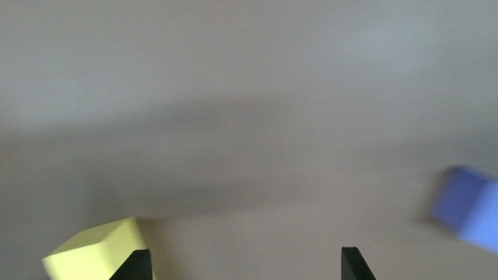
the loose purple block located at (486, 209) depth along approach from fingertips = 11.2 cm
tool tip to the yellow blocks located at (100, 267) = 21.9 cm
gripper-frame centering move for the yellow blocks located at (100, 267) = left by 15.0 cm; down by 8.3 cm
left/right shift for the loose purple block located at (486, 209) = right by 20.4 cm
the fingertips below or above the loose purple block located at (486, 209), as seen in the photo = below
